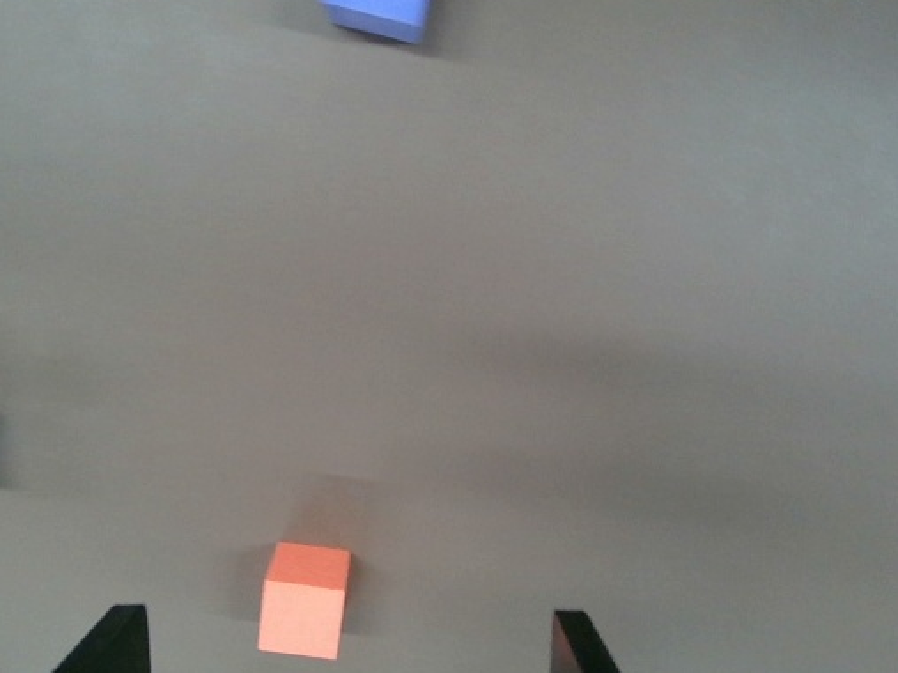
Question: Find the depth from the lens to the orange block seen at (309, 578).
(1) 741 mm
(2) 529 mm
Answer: 2

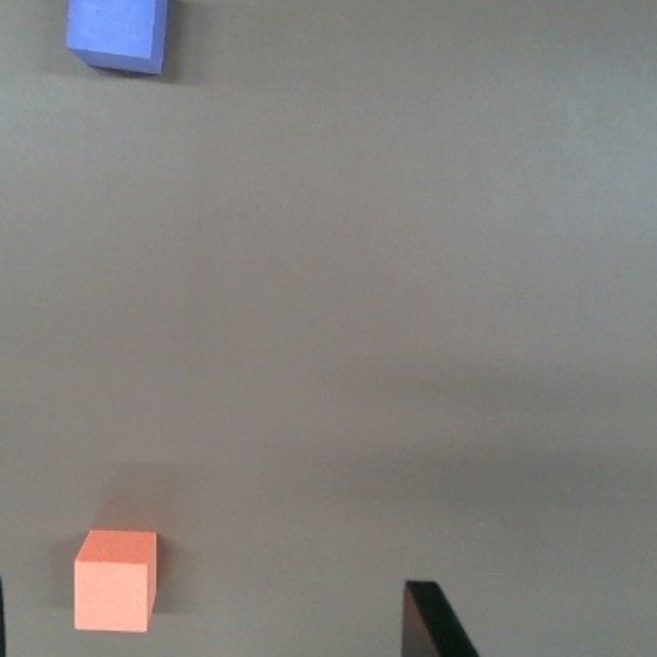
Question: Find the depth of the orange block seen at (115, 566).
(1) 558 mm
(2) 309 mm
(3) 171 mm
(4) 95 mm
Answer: 1

